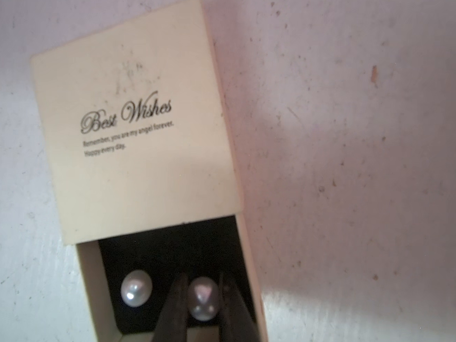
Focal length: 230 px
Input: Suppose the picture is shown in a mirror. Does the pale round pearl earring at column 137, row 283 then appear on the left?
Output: no
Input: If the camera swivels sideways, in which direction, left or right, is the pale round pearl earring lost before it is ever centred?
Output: right
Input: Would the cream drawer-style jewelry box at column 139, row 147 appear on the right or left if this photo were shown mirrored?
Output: right
